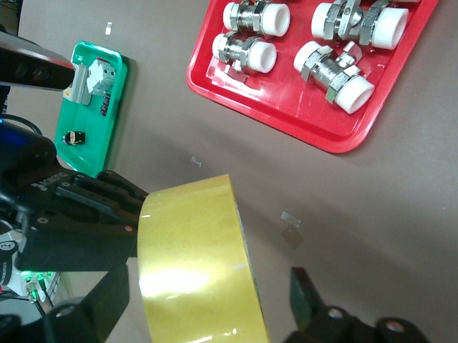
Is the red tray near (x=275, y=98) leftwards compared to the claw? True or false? false
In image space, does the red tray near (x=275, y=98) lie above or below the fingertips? above
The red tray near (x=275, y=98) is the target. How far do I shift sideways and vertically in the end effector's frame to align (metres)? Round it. right 0.08m and up 0.14m
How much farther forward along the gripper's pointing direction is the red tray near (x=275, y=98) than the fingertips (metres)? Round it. 0.27m
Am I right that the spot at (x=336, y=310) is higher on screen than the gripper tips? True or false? false
